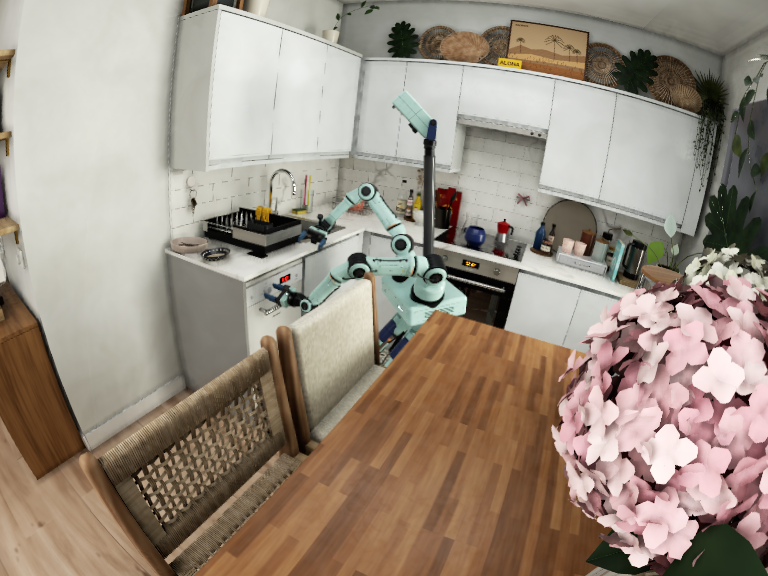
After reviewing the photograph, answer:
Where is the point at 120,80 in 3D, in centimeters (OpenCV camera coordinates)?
(-116.1, -91.5, 122.2)

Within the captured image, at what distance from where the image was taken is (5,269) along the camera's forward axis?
142.1 cm

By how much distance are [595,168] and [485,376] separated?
1.710 meters

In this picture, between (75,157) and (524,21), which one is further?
(524,21)

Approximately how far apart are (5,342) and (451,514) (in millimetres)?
1786

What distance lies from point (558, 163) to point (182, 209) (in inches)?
87.17

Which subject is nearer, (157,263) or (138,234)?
(138,234)

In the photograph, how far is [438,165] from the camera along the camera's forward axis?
2.477 m

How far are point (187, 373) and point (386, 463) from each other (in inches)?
70.77

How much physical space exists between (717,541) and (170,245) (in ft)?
7.118

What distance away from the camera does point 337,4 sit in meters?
2.354

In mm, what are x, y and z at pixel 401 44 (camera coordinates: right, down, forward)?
(124, -1731, 2327)

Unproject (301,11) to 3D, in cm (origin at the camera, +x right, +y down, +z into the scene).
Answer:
(-55.8, -187.1, 206.6)

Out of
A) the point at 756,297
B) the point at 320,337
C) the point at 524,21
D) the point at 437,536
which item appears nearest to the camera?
the point at 756,297

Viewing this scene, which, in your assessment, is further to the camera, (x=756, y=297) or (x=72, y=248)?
(x=72, y=248)

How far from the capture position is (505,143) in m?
2.502

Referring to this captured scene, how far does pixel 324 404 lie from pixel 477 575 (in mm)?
648

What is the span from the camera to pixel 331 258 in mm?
2249

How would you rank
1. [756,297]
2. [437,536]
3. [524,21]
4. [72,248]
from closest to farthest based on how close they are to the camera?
[756,297], [437,536], [72,248], [524,21]

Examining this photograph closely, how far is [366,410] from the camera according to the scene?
0.896m

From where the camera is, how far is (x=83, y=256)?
4.365 ft

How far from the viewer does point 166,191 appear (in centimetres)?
168.0

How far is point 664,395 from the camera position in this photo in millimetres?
177
